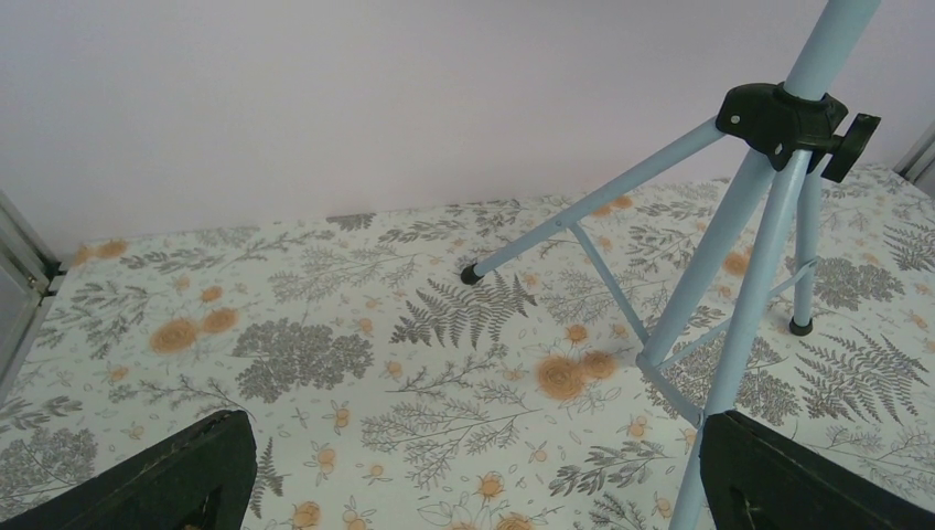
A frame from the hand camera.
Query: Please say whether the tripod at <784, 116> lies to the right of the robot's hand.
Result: Yes
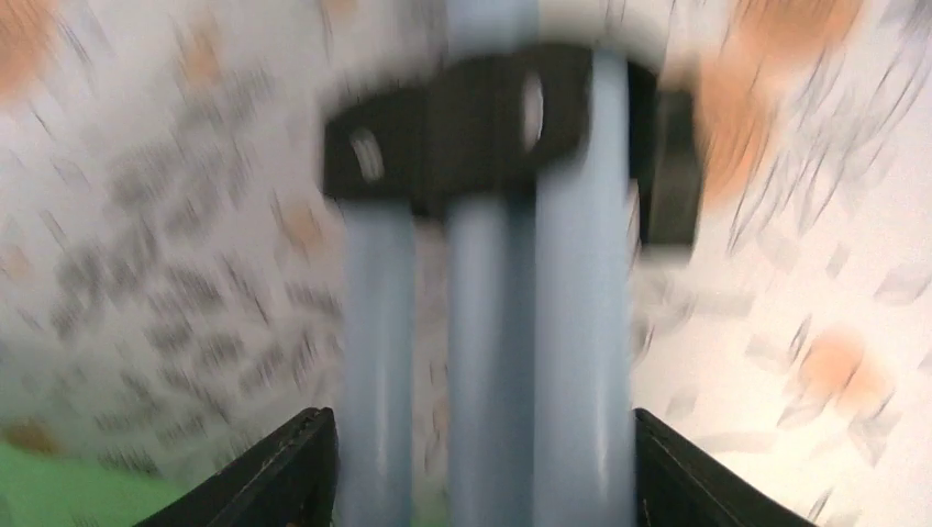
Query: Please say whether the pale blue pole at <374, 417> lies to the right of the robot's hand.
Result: No
